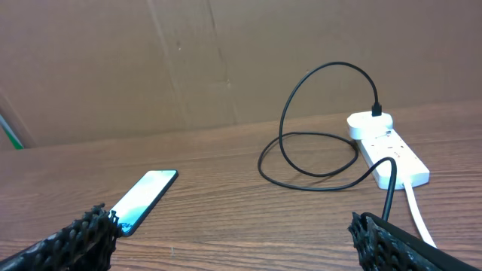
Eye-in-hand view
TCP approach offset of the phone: 10 in
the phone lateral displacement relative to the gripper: left 7 in
